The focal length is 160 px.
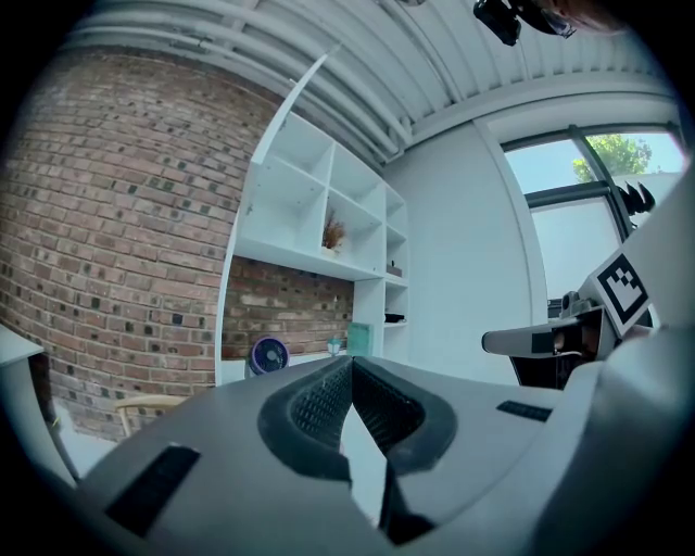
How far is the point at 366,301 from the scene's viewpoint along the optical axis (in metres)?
0.902

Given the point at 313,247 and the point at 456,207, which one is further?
the point at 456,207

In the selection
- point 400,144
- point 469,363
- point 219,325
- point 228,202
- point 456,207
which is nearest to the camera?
point 219,325

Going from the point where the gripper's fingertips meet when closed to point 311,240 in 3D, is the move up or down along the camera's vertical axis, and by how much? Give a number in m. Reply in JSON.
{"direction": "up", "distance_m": 0.191}

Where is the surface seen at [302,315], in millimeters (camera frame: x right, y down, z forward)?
(-255, 213, 836)

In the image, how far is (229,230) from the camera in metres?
0.615

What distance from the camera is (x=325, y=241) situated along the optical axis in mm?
769

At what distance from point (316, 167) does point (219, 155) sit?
0.502 m

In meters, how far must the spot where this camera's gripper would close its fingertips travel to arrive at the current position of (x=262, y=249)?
0.529

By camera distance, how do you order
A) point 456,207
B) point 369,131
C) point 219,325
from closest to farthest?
1. point 219,325
2. point 456,207
3. point 369,131

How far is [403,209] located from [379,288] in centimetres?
68.5

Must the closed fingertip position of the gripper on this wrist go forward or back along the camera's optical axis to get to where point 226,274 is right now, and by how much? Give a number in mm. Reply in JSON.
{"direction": "forward", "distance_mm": 264}

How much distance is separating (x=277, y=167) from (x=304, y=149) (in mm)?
338

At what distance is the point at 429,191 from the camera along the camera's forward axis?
1.183m

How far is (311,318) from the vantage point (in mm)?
870

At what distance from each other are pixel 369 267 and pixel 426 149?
1.364 metres

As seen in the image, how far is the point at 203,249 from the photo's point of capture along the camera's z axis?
0.536m

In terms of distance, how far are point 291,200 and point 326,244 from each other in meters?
0.276

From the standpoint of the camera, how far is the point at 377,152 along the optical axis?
1.328 metres

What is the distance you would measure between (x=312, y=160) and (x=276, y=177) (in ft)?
1.167

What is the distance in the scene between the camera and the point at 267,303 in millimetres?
716

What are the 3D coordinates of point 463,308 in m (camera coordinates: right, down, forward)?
(0.686, 0.205, 0.875)

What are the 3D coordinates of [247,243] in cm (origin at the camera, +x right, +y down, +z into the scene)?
(-32.8, -10.0, 46.5)

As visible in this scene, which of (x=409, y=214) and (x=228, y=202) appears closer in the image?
(x=228, y=202)

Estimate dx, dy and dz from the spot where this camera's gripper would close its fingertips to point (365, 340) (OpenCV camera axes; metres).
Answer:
(0.068, 0.284, 0.701)

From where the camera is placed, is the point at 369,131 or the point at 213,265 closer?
the point at 213,265

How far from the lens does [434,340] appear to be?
37.40 inches
